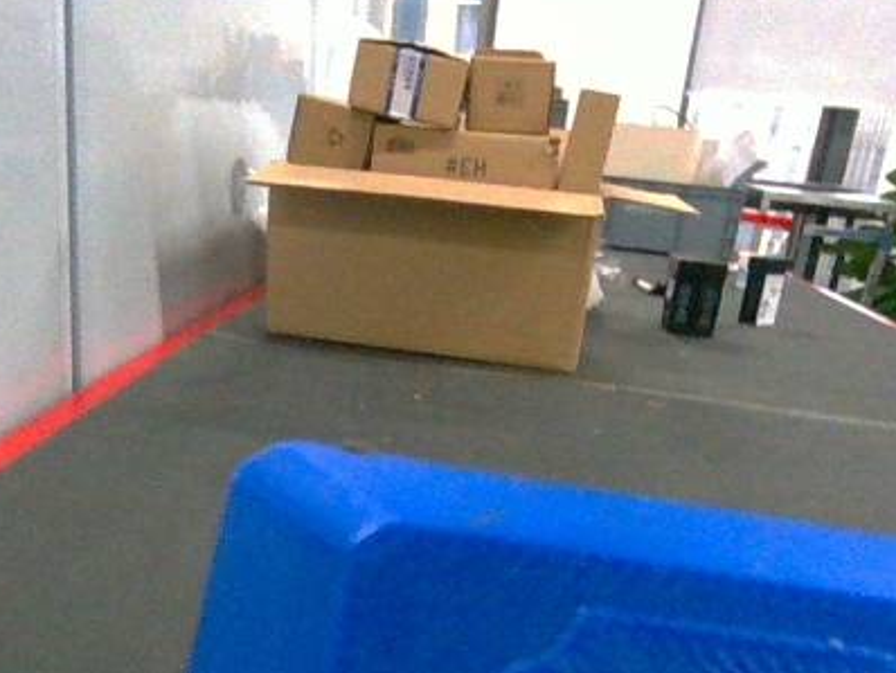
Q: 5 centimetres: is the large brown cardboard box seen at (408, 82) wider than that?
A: Yes
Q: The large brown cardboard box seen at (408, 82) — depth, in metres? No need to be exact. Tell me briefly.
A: The large brown cardboard box seen at (408, 82) sits 1.27 metres from the camera.
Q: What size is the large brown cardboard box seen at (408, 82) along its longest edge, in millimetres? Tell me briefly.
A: End to end, the large brown cardboard box seen at (408, 82) spans about 155 millimetres.
